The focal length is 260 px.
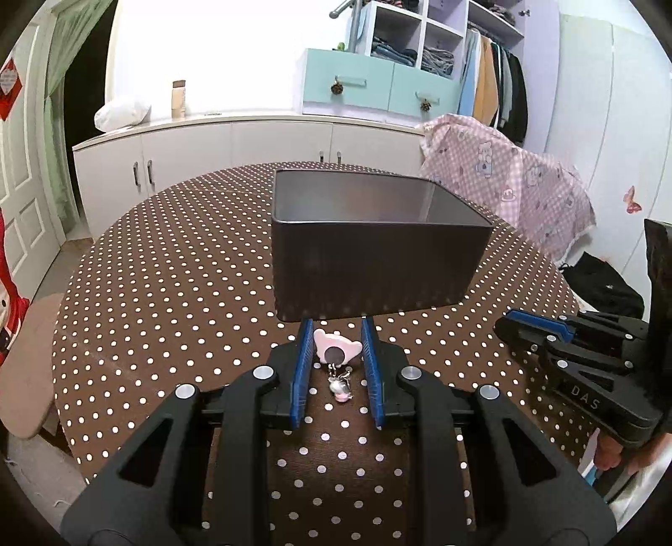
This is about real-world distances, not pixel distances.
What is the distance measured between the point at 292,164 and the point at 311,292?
0.371 m

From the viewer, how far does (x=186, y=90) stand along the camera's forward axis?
95.0cm

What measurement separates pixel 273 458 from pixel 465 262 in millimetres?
158

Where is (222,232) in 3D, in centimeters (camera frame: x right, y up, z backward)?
(-11.1, 2.7, -23.3)

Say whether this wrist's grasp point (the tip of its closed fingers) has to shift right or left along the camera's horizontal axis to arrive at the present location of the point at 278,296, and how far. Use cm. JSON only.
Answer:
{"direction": "left", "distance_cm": 3.3}

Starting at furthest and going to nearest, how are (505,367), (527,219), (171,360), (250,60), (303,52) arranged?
(250,60) > (303,52) > (527,219) > (505,367) > (171,360)

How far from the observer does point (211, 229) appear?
0.762ft

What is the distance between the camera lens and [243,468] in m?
0.040

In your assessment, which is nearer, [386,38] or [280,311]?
[280,311]

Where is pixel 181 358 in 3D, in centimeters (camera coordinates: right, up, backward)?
(-8.6, -5.5, -11.7)

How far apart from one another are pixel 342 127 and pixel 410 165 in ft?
1.136

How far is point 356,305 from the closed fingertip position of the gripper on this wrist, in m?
0.028

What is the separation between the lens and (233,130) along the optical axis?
2.605 feet

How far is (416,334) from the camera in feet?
0.510

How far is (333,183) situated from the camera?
20.2cm

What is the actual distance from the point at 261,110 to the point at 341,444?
1.400 metres

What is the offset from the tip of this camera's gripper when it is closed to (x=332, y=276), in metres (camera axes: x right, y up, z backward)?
(-0.002, 0.026, -0.007)

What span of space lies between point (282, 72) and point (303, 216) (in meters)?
1.256

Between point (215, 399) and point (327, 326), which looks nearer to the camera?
point (215, 399)

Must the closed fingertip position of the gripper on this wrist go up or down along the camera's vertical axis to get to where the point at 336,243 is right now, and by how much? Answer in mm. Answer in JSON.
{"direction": "up", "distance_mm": 43}

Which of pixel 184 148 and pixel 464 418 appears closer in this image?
pixel 464 418

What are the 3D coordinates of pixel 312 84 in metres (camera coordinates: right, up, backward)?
(-0.099, 0.682, -0.839)

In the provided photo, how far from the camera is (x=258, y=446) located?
0.159 feet

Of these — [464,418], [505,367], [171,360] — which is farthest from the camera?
[505,367]

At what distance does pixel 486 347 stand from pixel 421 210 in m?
0.137

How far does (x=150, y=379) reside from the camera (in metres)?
0.101

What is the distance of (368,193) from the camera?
0.213 m
